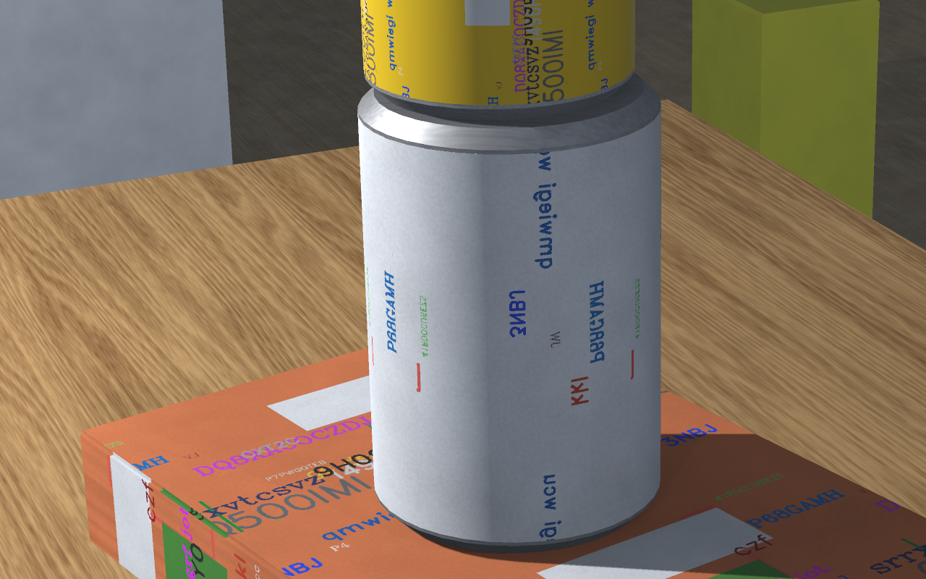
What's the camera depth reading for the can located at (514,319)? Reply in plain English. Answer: The estimated depth of the can located at (514,319) from the camera is 591 millimeters.
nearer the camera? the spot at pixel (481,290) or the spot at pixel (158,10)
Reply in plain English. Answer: Of the spot at pixel (481,290) and the spot at pixel (158,10), the camera is closer to the spot at pixel (481,290).
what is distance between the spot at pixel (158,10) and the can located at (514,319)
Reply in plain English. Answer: The actual distance between the spot at pixel (158,10) and the can located at (514,319) is close to 1638 millimeters.
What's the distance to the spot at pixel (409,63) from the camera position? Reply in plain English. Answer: The z-distance from the camera to the spot at pixel (409,63) is 582 millimeters.
